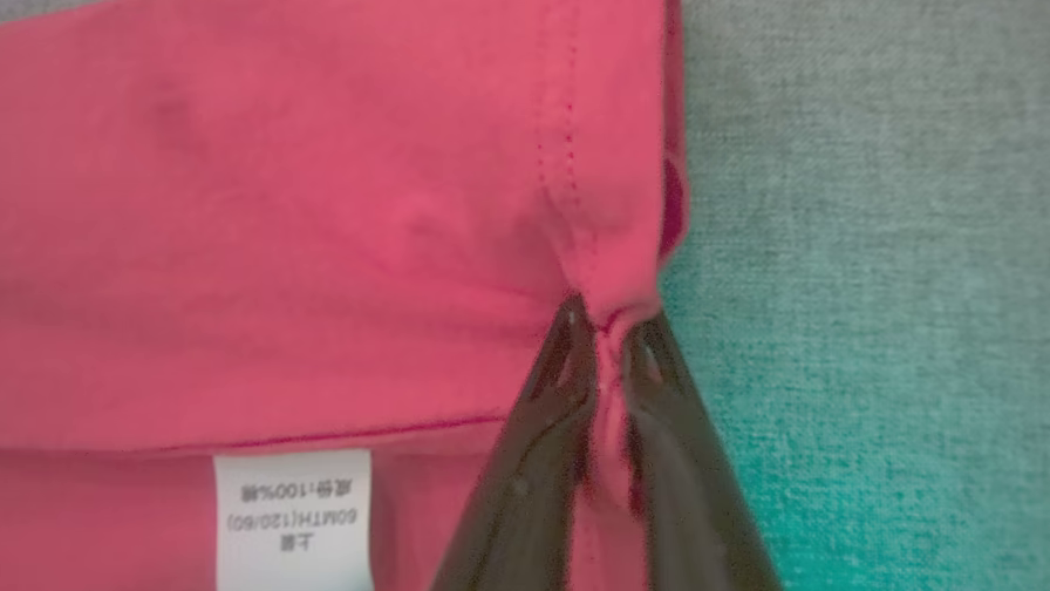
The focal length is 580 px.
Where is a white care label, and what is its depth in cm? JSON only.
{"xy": [295, 497], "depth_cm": 9.5}
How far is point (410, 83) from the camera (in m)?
0.092
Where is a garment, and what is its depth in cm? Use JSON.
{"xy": [243, 196], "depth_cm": 10.2}
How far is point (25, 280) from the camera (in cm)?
10.2
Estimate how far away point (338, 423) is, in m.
0.096
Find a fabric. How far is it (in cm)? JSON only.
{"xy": [1008, 274], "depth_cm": 9.6}
